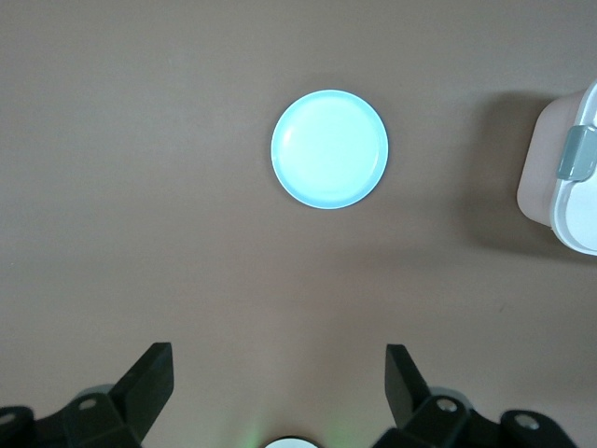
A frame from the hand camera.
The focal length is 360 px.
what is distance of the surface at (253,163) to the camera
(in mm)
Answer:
Approx. 601 millimeters.
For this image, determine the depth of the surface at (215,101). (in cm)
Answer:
Approx. 58.3 centimeters.
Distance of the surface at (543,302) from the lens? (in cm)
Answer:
Approx. 63.1 centimeters.
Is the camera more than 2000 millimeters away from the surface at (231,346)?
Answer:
No.
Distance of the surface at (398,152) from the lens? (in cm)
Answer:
Approx. 59.0 centimeters.
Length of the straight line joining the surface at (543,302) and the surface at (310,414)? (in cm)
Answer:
Approx. 47.2 centimeters.
